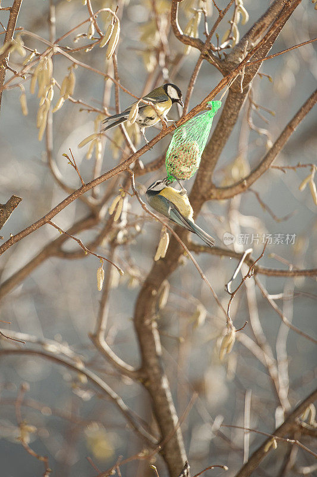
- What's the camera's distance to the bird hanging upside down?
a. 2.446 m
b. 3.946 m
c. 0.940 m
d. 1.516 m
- c
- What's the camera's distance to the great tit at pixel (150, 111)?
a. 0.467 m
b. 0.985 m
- b
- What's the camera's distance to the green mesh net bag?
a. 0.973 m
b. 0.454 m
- a
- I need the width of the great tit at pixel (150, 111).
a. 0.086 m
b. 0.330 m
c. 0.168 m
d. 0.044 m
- d
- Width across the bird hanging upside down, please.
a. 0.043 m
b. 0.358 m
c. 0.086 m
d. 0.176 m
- a
